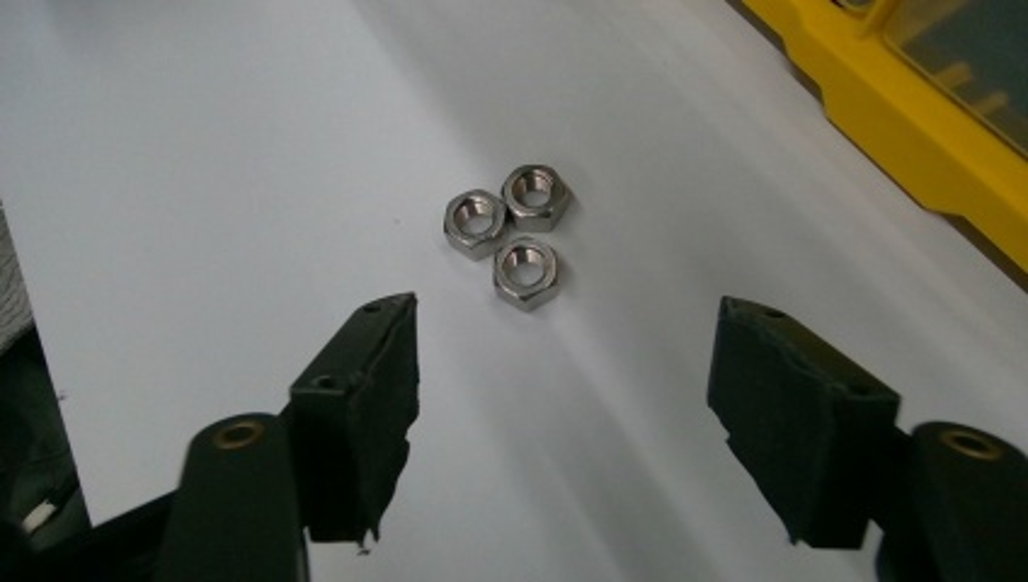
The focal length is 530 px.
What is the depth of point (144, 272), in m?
0.200
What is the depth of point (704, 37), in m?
0.211
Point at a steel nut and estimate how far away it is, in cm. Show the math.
Pixel: (527, 280)
Edge pixels: (527, 238), (527, 311)
Apparent size = 311 - 238 = 73 px
Physical size ≈ 2.5 cm
Distance = focal length * physical size / apparent size = 530 * 2.5 / 73 = 18.2 cm
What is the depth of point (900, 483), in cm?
6.6
